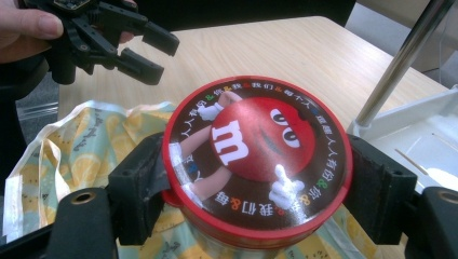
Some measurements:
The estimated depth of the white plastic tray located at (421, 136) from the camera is 266 mm.
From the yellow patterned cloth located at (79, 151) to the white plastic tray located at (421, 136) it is 343 mm.
